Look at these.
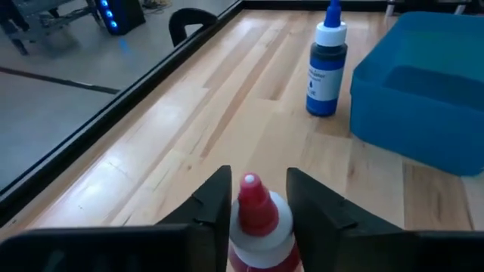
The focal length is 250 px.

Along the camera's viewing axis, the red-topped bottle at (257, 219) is 3.1 inches out.
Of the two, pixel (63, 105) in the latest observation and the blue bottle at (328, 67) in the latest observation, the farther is pixel (63, 105) in the latest observation.
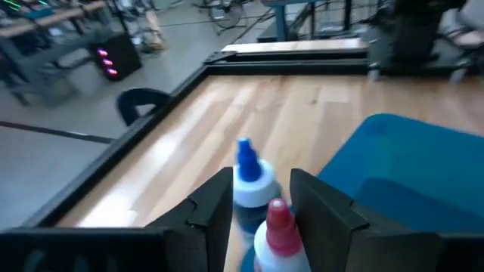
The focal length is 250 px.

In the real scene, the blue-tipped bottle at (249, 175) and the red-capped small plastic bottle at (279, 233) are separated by 2.0 inches, point to point.
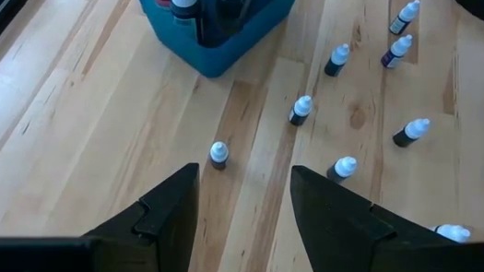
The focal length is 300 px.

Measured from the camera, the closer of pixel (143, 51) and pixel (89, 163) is pixel (89, 163).
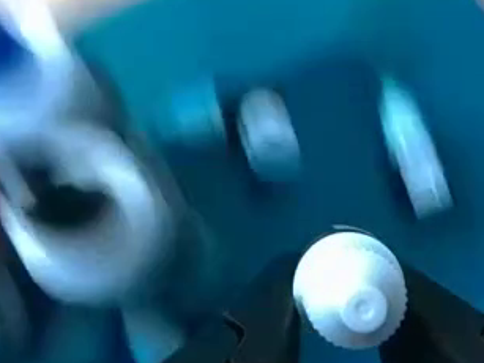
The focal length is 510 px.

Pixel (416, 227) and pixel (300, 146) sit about 2.1 inches from each other.
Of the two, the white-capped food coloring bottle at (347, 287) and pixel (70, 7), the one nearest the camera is the white-capped food coloring bottle at (347, 287).
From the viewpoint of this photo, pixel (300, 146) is 7.7 inches away.
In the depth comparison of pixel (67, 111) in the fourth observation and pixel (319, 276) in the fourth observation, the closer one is pixel (319, 276) in the fourth observation.
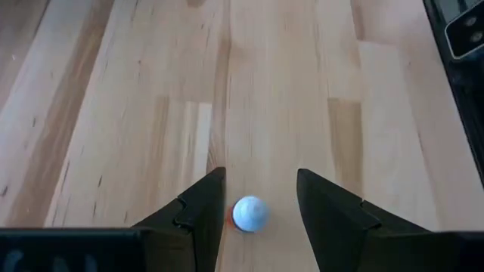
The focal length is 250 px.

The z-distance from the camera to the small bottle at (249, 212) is 4.8 inches.
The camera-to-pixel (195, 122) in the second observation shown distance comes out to 14.8 inches.
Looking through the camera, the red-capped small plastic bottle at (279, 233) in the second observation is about 3.4 inches away.
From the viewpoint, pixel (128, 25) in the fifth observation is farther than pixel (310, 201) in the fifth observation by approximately 4.1 inches.
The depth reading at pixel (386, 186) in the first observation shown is 8.0 inches.
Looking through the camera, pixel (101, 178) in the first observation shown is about 9.5 inches away.
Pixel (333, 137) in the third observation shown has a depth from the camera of 13.6 inches.
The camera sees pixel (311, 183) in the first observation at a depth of 3.5 inches.
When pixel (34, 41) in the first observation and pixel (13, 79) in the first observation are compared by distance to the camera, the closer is pixel (13, 79) in the first observation.
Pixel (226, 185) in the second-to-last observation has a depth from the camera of 7.6 inches.
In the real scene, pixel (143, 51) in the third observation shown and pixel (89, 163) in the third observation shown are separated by 6.2 inches, point to point.
